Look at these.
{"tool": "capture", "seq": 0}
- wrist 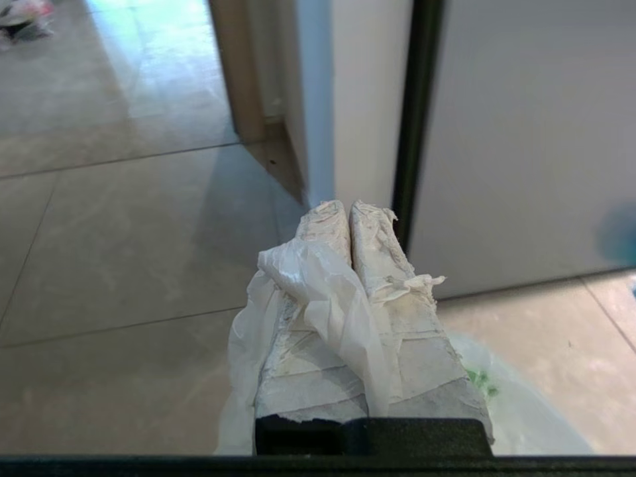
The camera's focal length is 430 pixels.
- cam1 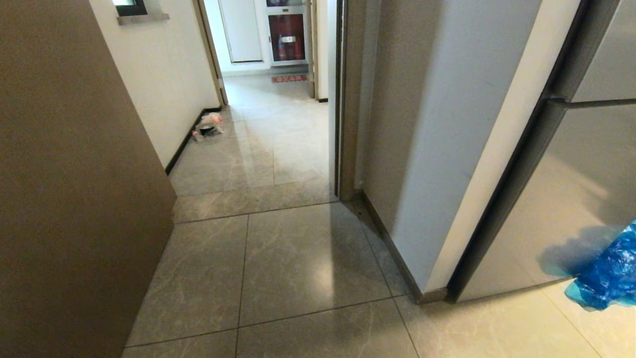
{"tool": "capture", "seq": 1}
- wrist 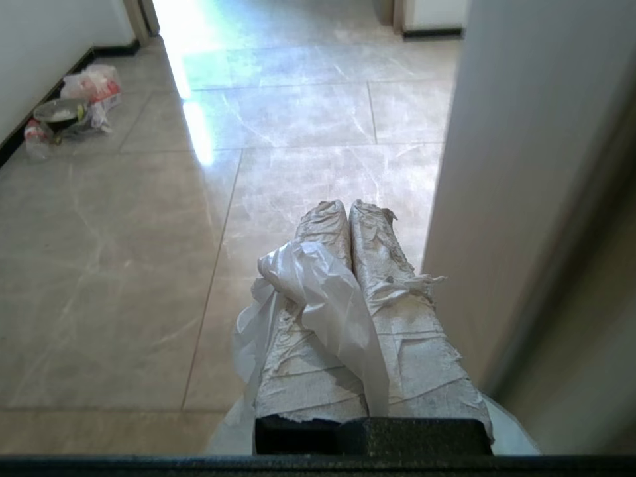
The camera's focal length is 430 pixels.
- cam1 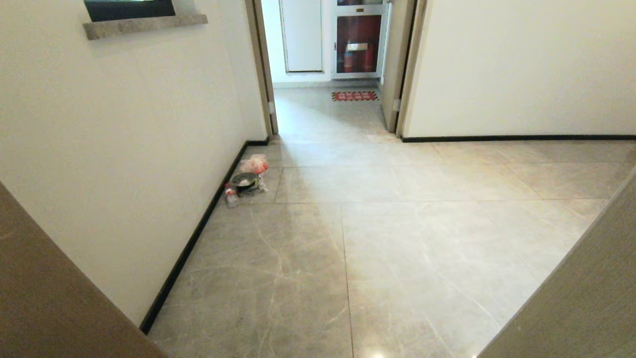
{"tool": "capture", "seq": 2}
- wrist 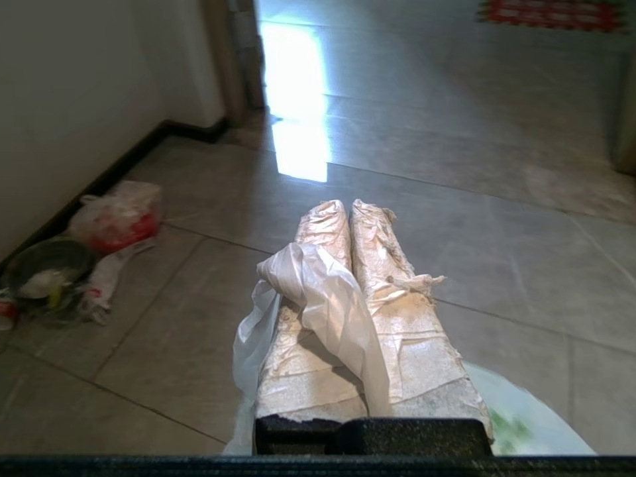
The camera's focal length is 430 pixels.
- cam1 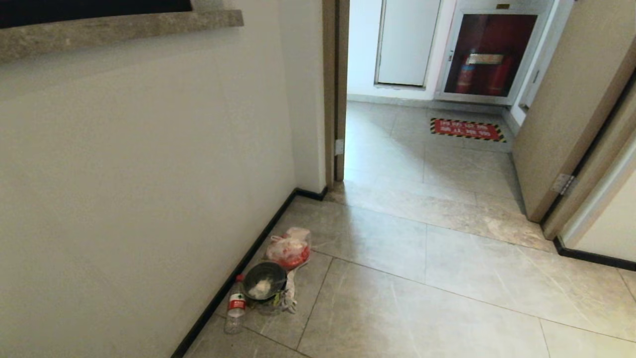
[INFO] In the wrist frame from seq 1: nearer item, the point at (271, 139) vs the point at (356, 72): point at (271, 139)
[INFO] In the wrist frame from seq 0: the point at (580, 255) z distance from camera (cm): 85
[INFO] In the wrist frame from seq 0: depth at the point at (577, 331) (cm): 83
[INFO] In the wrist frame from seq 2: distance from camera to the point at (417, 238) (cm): 102
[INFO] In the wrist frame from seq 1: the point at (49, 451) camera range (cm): 73
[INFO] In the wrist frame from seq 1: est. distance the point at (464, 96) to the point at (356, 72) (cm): 148
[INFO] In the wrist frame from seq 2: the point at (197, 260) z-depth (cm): 101
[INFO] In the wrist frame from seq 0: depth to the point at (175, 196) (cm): 116
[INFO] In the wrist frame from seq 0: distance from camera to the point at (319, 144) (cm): 75
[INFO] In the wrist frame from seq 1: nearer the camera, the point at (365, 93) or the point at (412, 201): point at (412, 201)
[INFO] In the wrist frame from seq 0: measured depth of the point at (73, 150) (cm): 134
